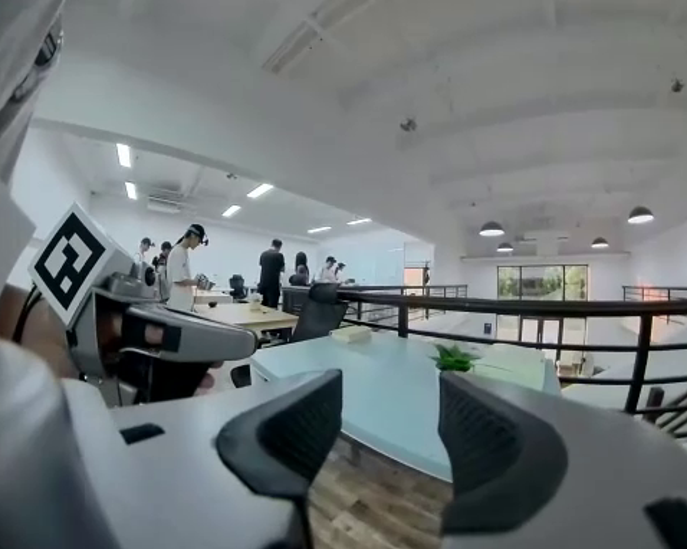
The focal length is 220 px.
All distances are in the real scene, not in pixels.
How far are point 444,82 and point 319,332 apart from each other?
127.00 inches

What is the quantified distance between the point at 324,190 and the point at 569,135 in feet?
13.522

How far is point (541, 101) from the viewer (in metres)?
1.683

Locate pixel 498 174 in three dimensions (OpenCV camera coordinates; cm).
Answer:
(318.6, -215.9, 357.3)

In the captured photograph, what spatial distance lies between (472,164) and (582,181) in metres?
2.663

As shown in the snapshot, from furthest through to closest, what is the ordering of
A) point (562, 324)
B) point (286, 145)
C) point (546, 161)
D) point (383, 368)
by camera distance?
point (562, 324) > point (546, 161) > point (286, 145) > point (383, 368)

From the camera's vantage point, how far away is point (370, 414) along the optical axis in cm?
51.8

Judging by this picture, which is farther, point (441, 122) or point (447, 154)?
point (447, 154)

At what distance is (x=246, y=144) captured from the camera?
6.561ft

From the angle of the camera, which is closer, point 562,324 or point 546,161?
point 546,161

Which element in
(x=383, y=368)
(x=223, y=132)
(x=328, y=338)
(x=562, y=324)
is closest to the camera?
(x=383, y=368)

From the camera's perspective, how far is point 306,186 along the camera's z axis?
260.3cm

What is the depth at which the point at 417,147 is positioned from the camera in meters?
3.483

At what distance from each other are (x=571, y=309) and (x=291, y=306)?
2324 millimetres

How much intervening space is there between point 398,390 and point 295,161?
2579 mm

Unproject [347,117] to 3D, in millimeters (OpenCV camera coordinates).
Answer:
(-39, -2296, 2782)

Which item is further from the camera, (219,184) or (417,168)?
(219,184)

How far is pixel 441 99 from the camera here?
2.299m

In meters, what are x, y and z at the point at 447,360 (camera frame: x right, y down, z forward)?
(0.296, 0.257, 0.563)

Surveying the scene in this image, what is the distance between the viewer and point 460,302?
1087mm

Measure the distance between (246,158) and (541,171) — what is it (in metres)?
5.151

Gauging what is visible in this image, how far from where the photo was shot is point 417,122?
113.05 inches

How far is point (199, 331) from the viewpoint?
0.160 metres
